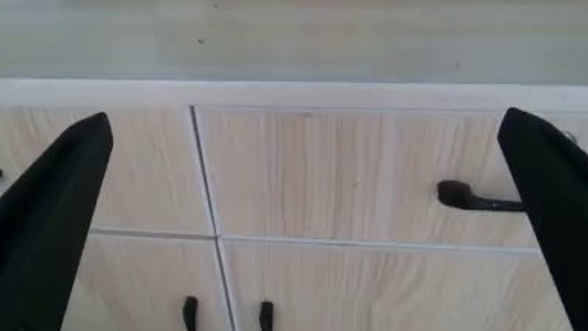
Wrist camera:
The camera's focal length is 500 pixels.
3D distance between the point at <579, 52> and the point at <579, 97>: 4 cm
the point at <579, 97> range from camera: 31 cm
closer one (the point at <570, 273>, the point at <512, 25>): The point at <570, 273>
range to the point at <579, 52>: 33 cm
